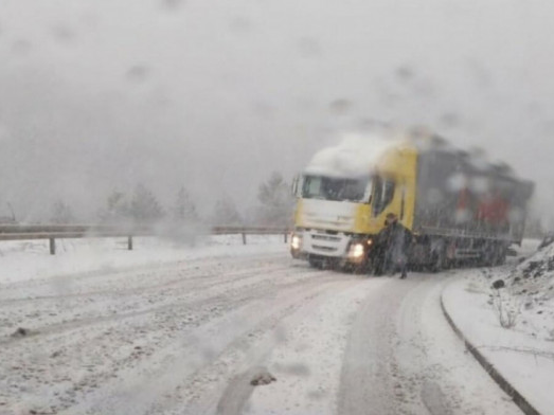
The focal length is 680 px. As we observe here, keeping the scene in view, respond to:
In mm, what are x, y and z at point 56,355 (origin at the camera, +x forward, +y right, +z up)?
(6749, -2172, -1459)

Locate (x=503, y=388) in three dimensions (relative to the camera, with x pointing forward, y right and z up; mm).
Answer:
(6292, 2135, -1701)

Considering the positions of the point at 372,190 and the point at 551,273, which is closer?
the point at 551,273

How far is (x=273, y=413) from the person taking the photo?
5.19 metres

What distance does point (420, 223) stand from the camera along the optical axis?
1975cm

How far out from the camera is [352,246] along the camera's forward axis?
18.0 meters

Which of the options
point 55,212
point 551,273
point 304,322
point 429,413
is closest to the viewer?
point 429,413

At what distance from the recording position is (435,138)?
1788 centimetres

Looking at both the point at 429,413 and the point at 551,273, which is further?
the point at 551,273

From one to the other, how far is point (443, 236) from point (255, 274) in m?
8.38

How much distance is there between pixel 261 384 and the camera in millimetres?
6036

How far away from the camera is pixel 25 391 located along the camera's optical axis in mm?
5469

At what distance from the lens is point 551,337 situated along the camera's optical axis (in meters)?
8.63

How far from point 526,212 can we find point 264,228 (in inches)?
450

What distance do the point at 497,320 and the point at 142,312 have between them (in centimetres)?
531

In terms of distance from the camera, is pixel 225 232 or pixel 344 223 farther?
pixel 225 232

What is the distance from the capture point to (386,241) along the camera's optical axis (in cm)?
1841

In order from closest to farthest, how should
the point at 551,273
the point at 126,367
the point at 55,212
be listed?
the point at 126,367 → the point at 551,273 → the point at 55,212

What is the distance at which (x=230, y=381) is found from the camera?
20.1 feet

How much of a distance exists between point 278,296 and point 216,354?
15.9 feet

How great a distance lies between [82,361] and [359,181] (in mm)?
12533

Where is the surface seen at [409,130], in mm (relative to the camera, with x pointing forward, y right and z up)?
(14634, 2887, 1674)

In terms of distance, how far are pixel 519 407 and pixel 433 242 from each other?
51.6ft
